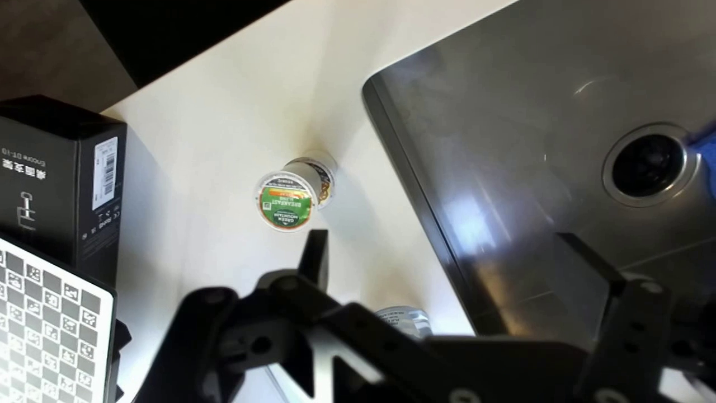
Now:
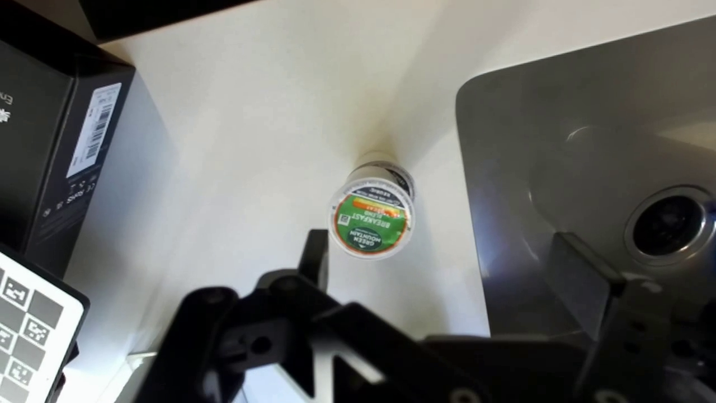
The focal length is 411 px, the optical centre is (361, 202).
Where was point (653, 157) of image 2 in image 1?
[608, 103]
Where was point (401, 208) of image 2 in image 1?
[304, 190]
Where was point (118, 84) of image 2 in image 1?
[115, 138]
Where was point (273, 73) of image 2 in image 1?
[220, 106]
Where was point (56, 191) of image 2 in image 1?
[87, 220]
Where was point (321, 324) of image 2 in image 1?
on the gripper
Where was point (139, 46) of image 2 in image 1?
[126, 108]
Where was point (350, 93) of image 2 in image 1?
[279, 109]
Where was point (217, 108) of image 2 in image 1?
[189, 140]
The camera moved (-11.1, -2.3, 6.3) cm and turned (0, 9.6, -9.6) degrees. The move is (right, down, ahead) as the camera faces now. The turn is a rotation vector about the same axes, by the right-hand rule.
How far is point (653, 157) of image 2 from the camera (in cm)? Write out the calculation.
In image 1: (608, 103)
Lens distortion: small
With the camera's turn undone = (608, 103) rotated by (0, -9.6, 9.6) degrees = (534, 145)
Shift in x = 534 − 653 = -119 px
Pixels from centre = 534 − 361 = 173 px
Depth = (focal length × move right − pixels from centre × move ahead) ÷ shift = (411 × (-11.1) − 173 × 6.3) ÷ (-119) = (-4562.1 − 1089.9) ÷ (-119) = -5652 ÷ (-119) = 47.5 cm
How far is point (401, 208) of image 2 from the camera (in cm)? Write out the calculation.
In image 1: (304, 190)
Lens distortion: small
With the camera's turn undone = (304, 190) rotated by (0, -9.6, 9.6) degrees = (235, 174)
Shift in x = 235 − 401 = -166 px
Pixels from centre = 235 − 361 = -126 px
Depth = (focal length × move right − pixels from centre × move ahead) ÷ shift = (411 × (-11.1) − (-126) × 6.3) ÷ (-166) = (-4562.1 − (-793.8)) ÷ (-166) = -3768.3 ÷ (-166) = 22.7 cm
